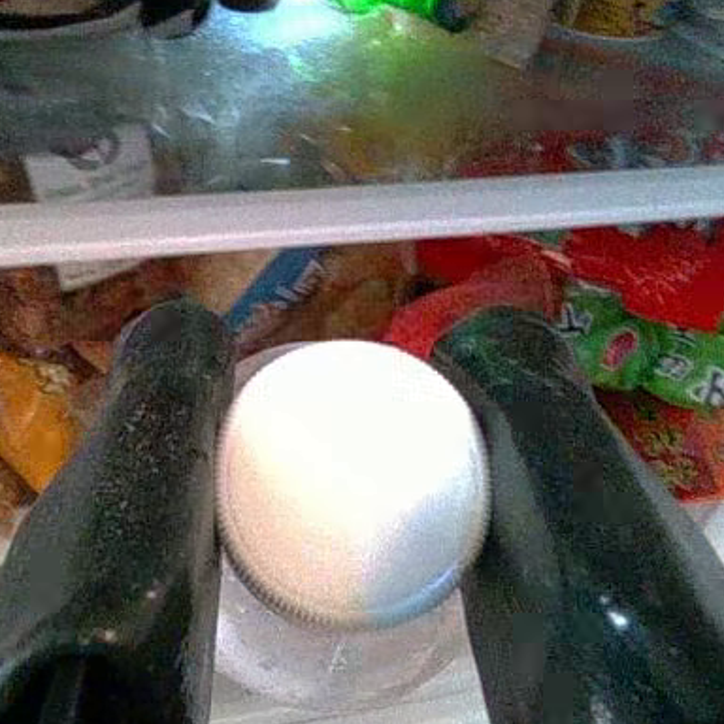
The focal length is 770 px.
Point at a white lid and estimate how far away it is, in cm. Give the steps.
Location: (353, 476)
Endpoints: (352, 342), (352, 626)
Span in pixels = 626 - 342 = 284 px
Actual span ≈ 2.9 cm
Depth = focal length * actual span / span in pixels = 770 * 2.9 / 284 = 7.9 cm
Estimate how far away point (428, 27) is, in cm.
48.6
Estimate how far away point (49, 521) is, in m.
0.064
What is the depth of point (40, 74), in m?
0.429
